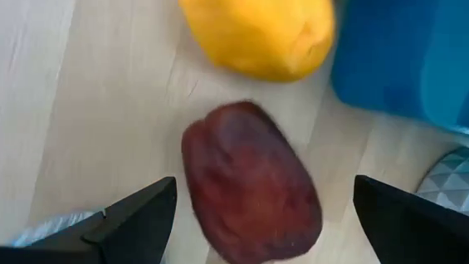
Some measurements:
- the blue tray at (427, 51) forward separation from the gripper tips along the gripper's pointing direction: 2.0 cm
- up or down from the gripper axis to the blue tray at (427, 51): up
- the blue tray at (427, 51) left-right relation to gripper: right
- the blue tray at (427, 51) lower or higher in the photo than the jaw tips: higher
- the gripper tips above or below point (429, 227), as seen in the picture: above
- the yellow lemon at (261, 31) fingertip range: 6.1 cm
